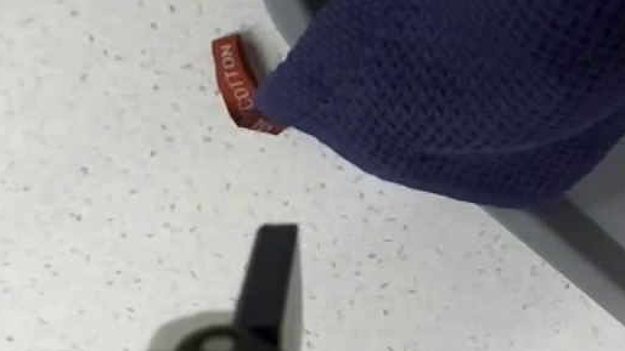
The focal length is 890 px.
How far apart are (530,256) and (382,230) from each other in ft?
0.20

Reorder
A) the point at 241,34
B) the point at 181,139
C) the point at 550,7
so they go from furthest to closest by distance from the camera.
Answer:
the point at 181,139 → the point at 241,34 → the point at 550,7

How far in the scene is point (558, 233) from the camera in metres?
0.32

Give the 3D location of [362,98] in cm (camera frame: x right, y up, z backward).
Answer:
(1.6, 2.4, -27.2)

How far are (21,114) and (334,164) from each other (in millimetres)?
109

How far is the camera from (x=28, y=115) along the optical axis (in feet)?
1.01

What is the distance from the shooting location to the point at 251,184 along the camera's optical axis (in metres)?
0.33

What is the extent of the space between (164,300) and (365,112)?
129 mm

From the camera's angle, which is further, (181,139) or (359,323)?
(359,323)

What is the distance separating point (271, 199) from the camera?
330 mm

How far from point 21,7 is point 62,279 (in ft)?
0.36

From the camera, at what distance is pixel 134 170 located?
0.32m

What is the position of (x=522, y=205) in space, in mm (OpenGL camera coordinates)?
(73, -11, -303)

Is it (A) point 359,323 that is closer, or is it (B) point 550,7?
(B) point 550,7

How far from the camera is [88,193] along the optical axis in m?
0.33

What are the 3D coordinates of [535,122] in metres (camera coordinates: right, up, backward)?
(0.063, 0.015, -0.246)

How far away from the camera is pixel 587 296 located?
360 millimetres

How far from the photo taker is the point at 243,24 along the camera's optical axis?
0.961 feet

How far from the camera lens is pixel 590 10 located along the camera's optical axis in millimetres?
212

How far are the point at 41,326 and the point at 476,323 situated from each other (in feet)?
0.57

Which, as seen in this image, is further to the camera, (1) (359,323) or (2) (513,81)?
(1) (359,323)

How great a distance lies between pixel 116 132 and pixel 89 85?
0.02m

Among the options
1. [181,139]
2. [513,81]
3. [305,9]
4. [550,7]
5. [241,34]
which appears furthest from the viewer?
[181,139]
